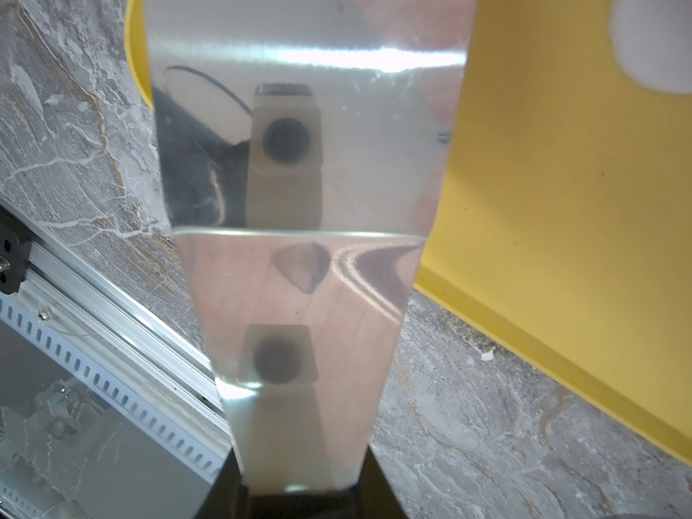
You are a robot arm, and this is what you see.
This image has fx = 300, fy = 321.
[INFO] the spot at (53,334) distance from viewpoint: 23.8 cm
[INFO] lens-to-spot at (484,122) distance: 14.5 cm
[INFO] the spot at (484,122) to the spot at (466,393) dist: 15.2 cm
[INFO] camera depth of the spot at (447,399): 20.9 cm
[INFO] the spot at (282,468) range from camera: 6.3 cm
